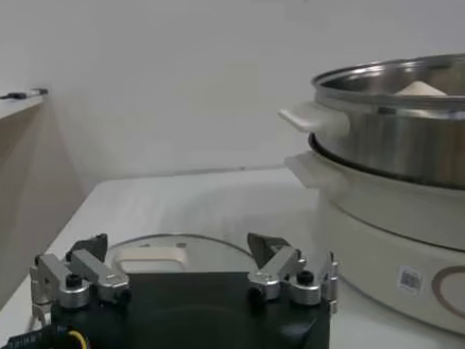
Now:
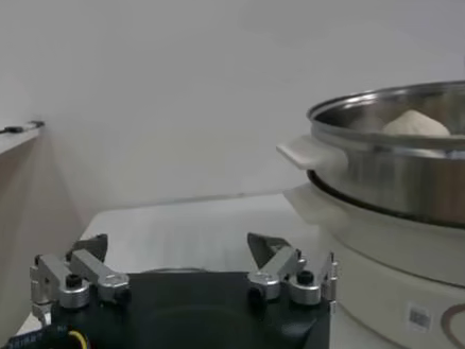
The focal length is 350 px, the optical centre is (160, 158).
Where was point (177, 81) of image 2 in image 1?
[183, 50]
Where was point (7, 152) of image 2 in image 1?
[11, 116]
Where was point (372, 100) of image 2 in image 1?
[378, 71]
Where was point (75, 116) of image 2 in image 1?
[79, 84]
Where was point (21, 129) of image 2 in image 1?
[25, 96]
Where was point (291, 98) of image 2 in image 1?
[297, 71]
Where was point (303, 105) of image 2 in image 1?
[309, 79]
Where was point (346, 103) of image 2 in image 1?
[352, 74]
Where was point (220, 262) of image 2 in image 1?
[218, 230]
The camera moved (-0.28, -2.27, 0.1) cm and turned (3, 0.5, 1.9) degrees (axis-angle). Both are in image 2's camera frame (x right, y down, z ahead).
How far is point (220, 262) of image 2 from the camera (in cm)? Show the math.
Match in image 1: (218, 230)
Lens distortion: small
Without the rotation = (218, 230) rotated by (-3, -0.5, -1.9) degrees = (218, 247)
Disparity in y = 247 - 262 = -15 px
Pixels from centre = 247 - 158 = 89 px
Depth = (focal length · move down - pixels from centre · move ahead) / disparity = (350 · (-2.27) - 89 · 0.1) / (-15) = (-794.5 - 8.9) / (-15) = -803.4 / (-15) = 53.6 cm
